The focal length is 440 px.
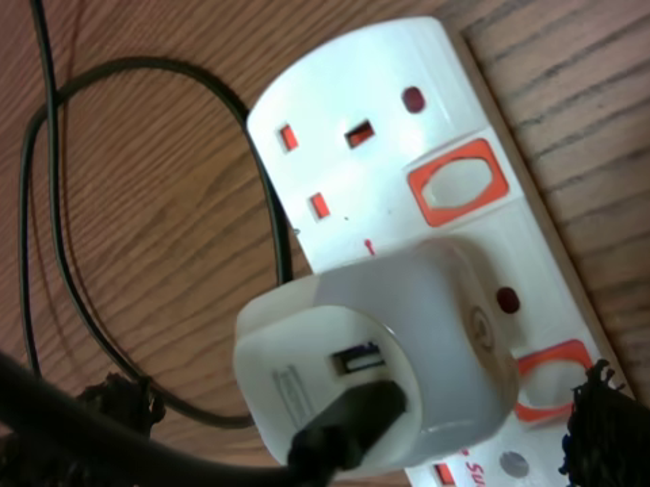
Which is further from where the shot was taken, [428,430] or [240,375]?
[240,375]

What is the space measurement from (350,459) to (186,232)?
158mm

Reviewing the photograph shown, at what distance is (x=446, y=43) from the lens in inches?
4.14

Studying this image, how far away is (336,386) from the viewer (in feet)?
0.313

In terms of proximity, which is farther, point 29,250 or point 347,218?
point 29,250

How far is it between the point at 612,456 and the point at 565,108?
3.23 inches

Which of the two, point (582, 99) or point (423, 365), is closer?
point (423, 365)

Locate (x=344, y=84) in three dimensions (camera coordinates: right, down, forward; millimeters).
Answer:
(5, -42, 116)

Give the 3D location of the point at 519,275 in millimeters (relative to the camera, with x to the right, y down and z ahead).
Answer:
(47, 8, 103)

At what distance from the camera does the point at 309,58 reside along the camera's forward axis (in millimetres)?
121

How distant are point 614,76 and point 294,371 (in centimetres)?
10.5

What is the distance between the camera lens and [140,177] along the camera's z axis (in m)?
0.219

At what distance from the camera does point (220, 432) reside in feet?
0.745

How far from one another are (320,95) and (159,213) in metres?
0.125

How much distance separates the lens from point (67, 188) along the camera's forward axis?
0.849 feet

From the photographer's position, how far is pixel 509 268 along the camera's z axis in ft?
0.339

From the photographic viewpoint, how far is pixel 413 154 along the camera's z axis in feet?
0.359

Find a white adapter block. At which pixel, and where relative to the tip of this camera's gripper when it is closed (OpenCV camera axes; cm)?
(394, 337), offset (0.5, -1.6, -1.0)
